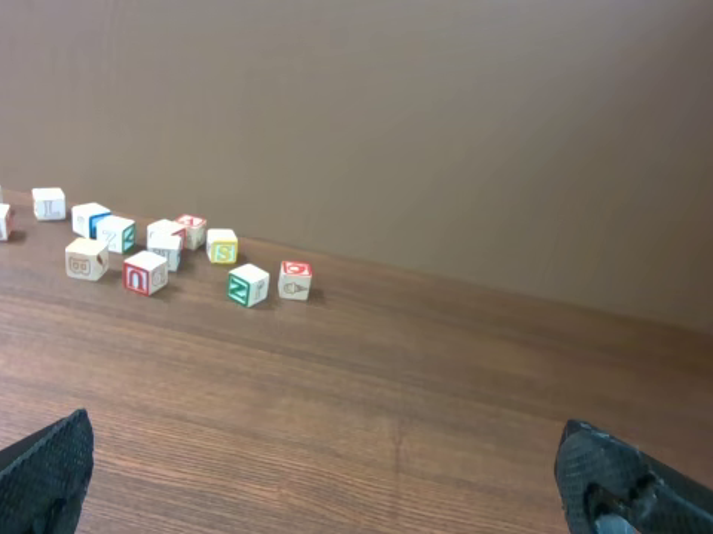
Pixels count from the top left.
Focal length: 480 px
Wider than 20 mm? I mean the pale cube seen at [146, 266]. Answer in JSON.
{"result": true}
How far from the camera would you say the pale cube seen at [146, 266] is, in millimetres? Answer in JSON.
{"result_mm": 452}
